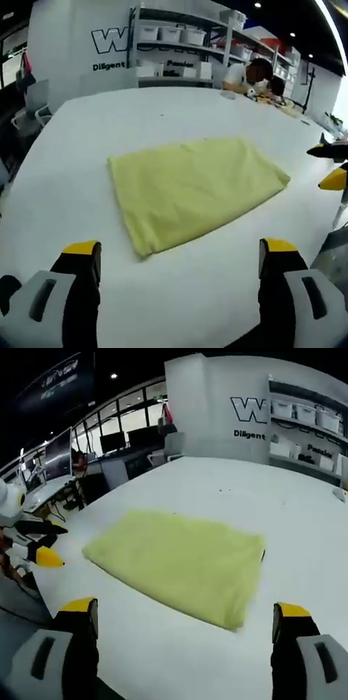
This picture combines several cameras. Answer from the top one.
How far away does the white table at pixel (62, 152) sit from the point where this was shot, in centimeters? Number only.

32.5

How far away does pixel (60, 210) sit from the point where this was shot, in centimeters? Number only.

20.5

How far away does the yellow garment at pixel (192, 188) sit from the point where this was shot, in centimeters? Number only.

26.7

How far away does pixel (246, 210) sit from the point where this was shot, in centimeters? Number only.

23.7

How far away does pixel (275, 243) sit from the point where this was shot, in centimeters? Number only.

8.4

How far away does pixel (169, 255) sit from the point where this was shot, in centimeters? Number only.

18.0

